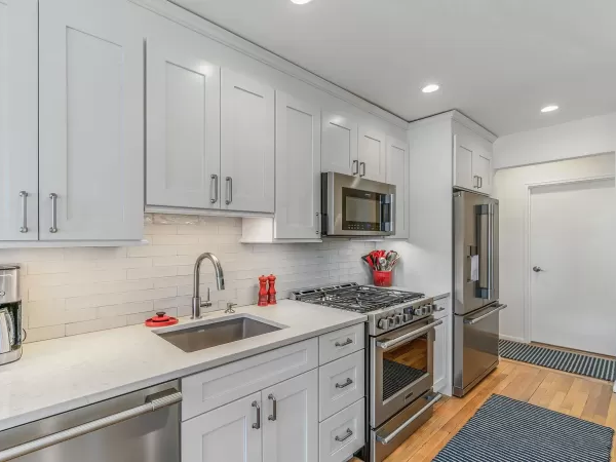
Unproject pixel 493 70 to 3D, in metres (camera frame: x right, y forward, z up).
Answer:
(1.23, 2.45, 1.08)

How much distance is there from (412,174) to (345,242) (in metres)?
0.94

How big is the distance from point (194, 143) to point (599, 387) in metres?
4.12

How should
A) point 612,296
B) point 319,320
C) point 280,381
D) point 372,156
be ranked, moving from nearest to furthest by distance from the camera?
point 280,381 → point 319,320 → point 372,156 → point 612,296

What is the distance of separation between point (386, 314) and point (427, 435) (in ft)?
3.28

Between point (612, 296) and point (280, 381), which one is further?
point (612, 296)

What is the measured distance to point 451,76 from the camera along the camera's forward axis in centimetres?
252

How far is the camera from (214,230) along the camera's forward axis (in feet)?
7.14

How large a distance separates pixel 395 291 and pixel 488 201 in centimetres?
133

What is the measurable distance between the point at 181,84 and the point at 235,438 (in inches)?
64.5

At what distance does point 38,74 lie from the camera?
1.22 metres

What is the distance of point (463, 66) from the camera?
237 centimetres

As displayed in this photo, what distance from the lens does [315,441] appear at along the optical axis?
72.7 inches

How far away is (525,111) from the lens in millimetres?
3260

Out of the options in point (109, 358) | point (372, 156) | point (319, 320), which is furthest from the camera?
point (372, 156)

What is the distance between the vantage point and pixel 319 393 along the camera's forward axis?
74.0 inches

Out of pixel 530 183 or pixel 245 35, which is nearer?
pixel 245 35

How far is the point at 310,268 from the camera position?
113 inches

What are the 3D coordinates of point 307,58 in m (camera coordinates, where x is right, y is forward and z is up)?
(-0.01, 2.20, 1.09)

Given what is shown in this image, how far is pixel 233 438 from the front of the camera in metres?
1.46

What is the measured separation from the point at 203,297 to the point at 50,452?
1147mm

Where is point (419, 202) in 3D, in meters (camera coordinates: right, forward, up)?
(1.03, 3.38, 0.27)

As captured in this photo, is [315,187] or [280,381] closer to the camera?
[280,381]
